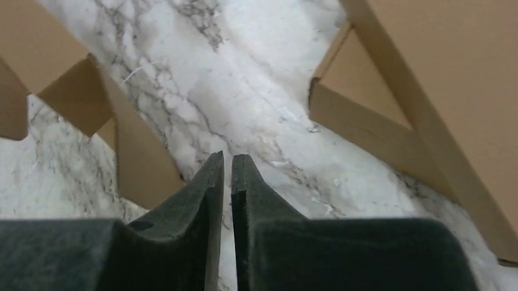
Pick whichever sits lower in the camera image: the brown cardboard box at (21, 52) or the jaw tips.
the jaw tips
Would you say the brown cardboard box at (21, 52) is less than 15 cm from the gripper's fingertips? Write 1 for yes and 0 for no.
1
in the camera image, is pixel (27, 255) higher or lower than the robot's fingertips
lower
